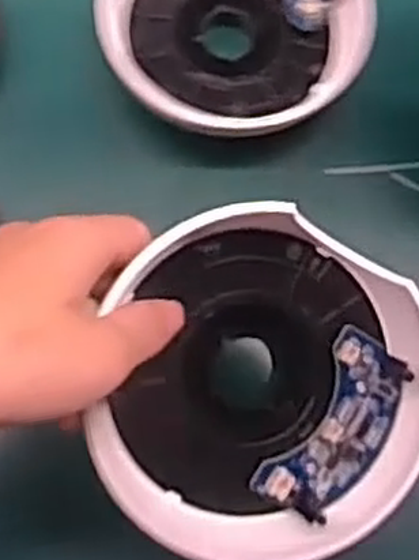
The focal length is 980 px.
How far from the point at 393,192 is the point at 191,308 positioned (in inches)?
6.51

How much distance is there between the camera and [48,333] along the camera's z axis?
275 mm

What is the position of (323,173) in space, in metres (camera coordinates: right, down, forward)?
(0.053, -0.050, 0.462)

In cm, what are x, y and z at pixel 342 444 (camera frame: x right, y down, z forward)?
(4.5, 5.6, 34.6)

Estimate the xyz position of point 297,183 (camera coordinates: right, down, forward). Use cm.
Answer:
(4.1, -4.5, 46.0)

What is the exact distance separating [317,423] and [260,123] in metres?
0.15

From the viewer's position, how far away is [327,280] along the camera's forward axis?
1.150 ft

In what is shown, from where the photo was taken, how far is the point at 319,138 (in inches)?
18.29

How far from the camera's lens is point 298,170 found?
46.2 centimetres

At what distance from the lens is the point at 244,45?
463 millimetres

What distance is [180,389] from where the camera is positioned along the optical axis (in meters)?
0.34

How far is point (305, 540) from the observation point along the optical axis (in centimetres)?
33.5

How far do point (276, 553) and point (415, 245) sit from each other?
0.611ft

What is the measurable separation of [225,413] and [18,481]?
143mm

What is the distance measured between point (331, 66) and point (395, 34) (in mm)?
33

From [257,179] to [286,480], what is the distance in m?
0.17

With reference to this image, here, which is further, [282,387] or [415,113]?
[415,113]

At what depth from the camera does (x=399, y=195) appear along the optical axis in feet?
1.53

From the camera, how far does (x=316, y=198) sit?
461 mm
